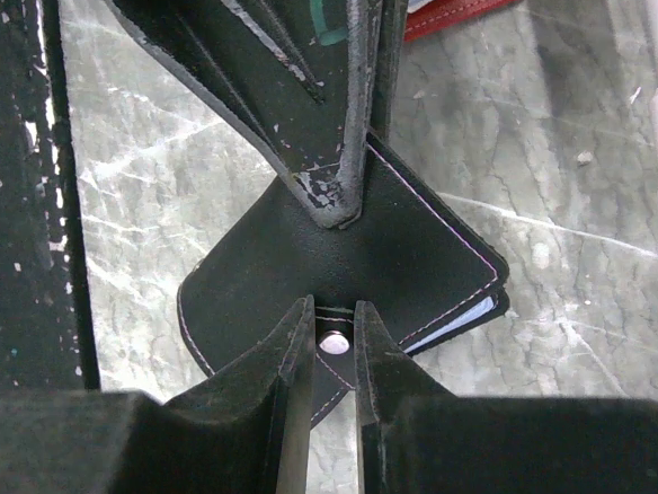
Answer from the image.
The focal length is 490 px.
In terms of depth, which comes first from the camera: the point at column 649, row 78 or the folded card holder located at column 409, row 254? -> folded card holder located at column 409, row 254
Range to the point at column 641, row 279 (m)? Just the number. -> 0.181
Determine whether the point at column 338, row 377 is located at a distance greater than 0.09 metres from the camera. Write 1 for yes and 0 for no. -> 1
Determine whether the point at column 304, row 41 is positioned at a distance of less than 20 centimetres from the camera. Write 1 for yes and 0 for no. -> 1
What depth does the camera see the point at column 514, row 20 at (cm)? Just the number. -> 18.7
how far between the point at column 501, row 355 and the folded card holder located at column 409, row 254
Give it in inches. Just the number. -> 3.2
